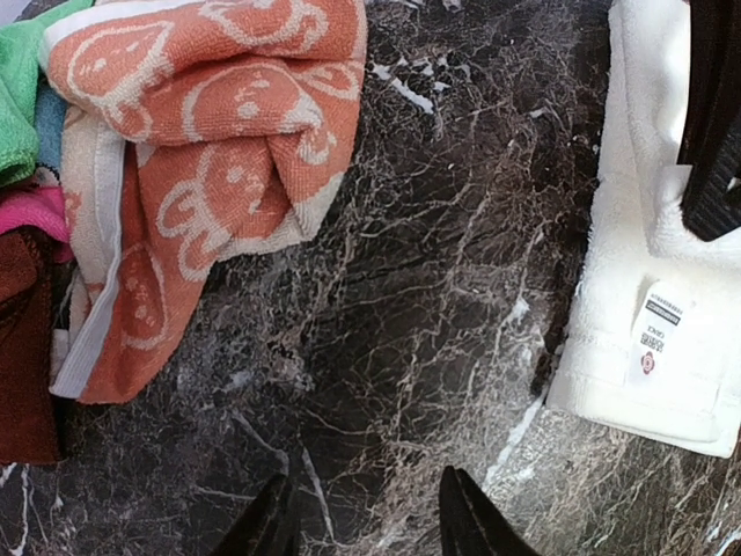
Q: To blur out the label at x=665, y=307 for privacy, which half of the image should I blur, right or left?
A: right
Q: From the wrist camera's view, which side of the label at x=665, y=307 faces away from the gripper: right or left?
A: right
Q: If a printed copy of the photo were rotated by 180 degrees twice, where would the cream-white towel at x=662, y=382 be, right or left?
A: right
